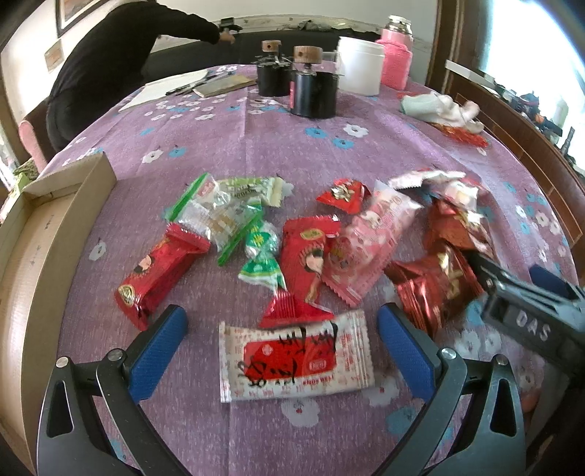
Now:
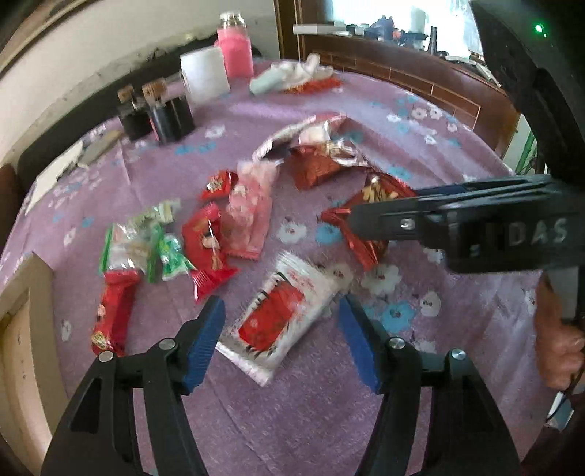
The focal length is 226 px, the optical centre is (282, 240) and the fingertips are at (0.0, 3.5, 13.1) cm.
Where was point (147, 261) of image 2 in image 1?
[228, 239]
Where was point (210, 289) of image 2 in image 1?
[287, 317]
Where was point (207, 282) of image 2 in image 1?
[289, 309]
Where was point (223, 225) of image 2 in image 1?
[336, 247]
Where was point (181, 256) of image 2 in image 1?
[273, 262]
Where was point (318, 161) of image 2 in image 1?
[455, 228]
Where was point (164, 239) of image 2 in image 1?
[260, 227]
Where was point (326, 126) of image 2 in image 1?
[476, 193]
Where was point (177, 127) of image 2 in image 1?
[316, 105]
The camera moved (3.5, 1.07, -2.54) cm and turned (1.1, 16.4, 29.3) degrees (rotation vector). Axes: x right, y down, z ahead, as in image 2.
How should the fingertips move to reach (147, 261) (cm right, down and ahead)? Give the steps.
In image 1: (228, 239)
Lens distortion: too large to triangulate
Depth ≈ 13.7 cm
Right of the camera ≈ -9.4 cm
Down from the camera ≈ 1.5 cm
Offset = (right, down, depth) − fingertips = (-9.4, 1.5, 13.7) − (0.0, 3.5, 13.1) = (-9.4, -2.0, 0.6) cm
Would the fingertips close on that exact spot? no
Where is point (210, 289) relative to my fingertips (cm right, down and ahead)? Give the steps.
In image 1: (287, 317)
Lens distortion: too large to triangulate
Depth ≈ 12.6 cm
Right of the camera ≈ -4.2 cm
Down from the camera ≈ 2.9 cm
Offset = (right, down, depth) − fingertips = (-4.2, 2.9, 12.6) − (0.0, 3.5, 13.1) = (-4.2, -0.6, -0.5) cm
Would the fingertips close on that exact spot? maybe
